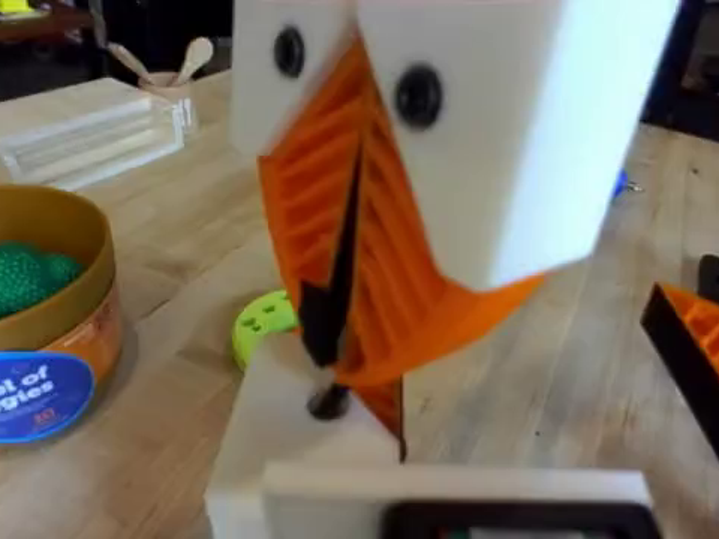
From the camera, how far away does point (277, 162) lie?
14.5cm

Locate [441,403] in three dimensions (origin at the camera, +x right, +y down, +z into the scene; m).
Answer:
(0.055, 0.090, 0.363)

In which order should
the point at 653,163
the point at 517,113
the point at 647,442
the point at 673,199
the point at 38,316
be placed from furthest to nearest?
the point at 653,163, the point at 673,199, the point at 647,442, the point at 38,316, the point at 517,113

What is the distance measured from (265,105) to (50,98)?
581 mm

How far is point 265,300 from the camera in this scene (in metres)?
0.41

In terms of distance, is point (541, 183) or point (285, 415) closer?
point (541, 183)

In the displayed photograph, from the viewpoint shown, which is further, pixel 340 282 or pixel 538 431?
pixel 538 431

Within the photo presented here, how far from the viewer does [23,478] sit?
1.006 ft

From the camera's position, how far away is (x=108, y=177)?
23.11 inches

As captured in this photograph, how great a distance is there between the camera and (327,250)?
14.1 cm

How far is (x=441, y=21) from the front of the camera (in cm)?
8.3

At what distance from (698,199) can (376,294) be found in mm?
674

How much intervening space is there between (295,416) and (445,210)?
0.07 m

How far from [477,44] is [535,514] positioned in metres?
0.07

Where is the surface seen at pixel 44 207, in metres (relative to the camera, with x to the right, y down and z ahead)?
(-0.200, -0.040, 0.363)

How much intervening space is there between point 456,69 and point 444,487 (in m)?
0.07

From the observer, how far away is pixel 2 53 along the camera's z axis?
10.593 feet

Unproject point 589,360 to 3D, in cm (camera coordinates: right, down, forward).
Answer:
(17.6, 6.9, 40.5)

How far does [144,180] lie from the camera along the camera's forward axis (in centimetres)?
58.6

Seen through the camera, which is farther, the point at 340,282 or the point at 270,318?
the point at 270,318

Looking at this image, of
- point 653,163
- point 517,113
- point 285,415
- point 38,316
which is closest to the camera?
point 517,113

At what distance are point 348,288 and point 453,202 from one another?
5.4 cm

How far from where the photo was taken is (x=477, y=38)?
0.08 meters
